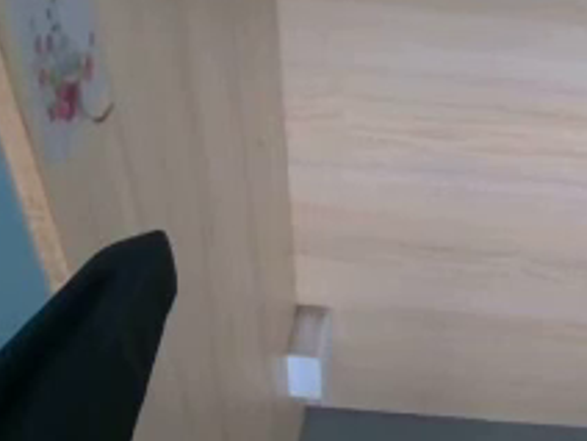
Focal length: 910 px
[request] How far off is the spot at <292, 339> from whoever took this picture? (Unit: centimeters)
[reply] about 114.1 cm
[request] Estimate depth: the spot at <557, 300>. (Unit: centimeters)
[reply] about 110.7 cm
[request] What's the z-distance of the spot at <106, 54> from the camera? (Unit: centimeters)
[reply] about 50.9 cm
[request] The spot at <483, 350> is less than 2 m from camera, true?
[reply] yes
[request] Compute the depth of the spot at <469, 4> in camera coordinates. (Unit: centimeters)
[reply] about 88.2 cm
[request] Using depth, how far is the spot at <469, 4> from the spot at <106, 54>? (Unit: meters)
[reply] about 0.466 m
